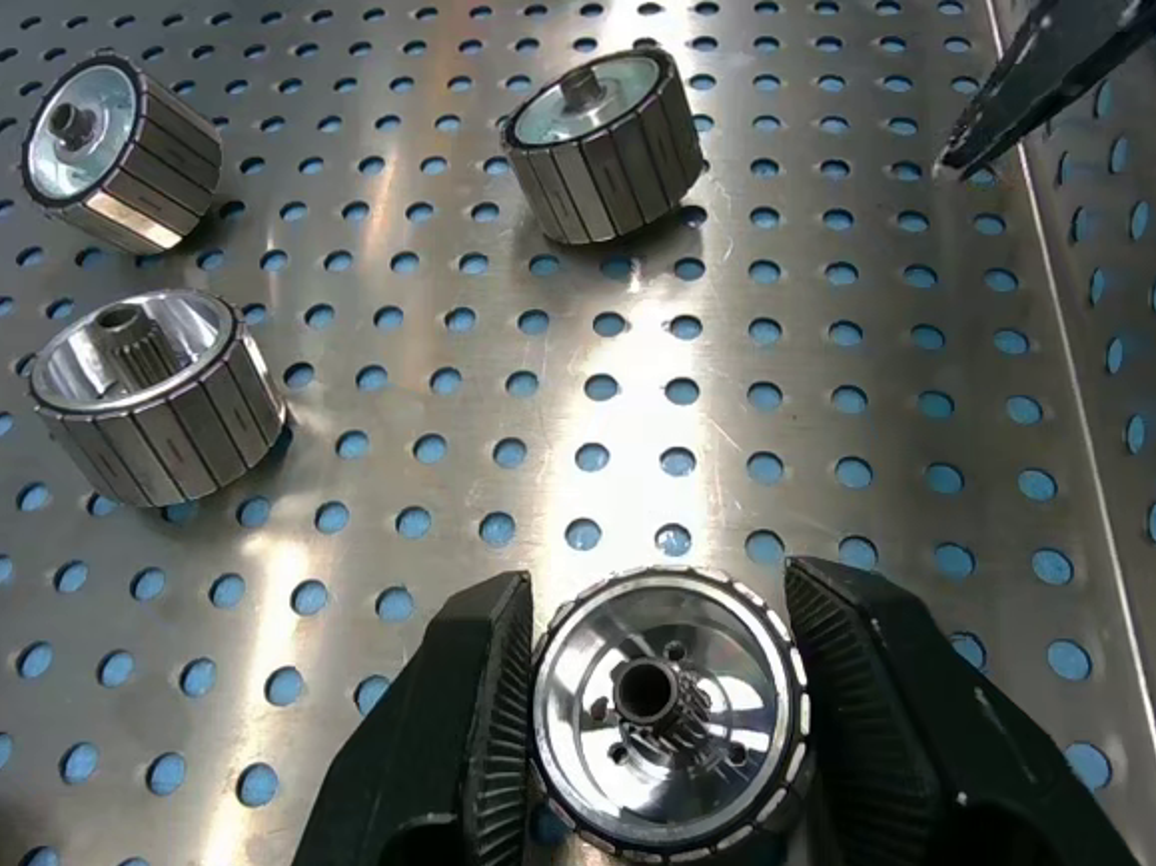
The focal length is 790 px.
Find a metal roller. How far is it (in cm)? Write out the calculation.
Location: (154, 390)
Endpoints: (64, 446), (257, 350)
Span in the image = √((257 − 64)² + (446 − 350)²) = 216 px
True span ≈ 3.6 cm
Depth = focal length × true span ÷ span in the image = 790 × 3.6 ÷ 216 = 13.2 cm
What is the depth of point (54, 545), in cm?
14.4
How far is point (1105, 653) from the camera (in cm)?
11.5
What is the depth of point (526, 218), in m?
0.17
